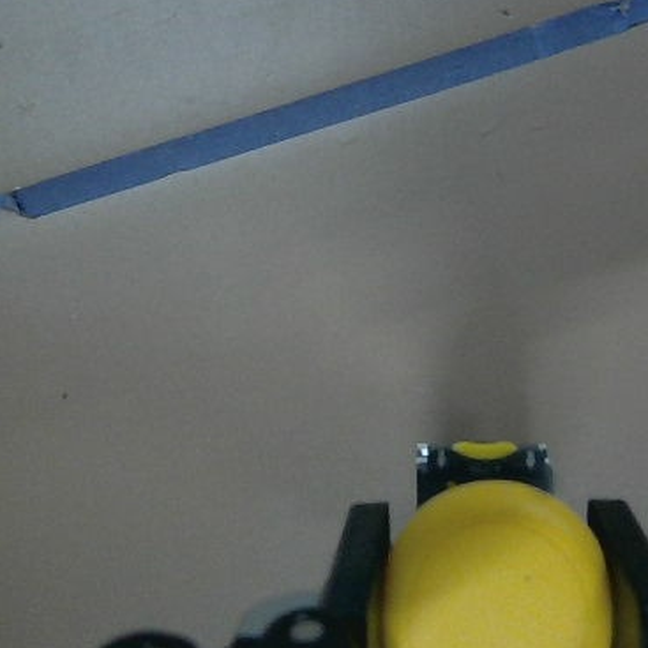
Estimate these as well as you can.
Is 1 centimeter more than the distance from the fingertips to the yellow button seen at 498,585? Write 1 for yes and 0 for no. 0
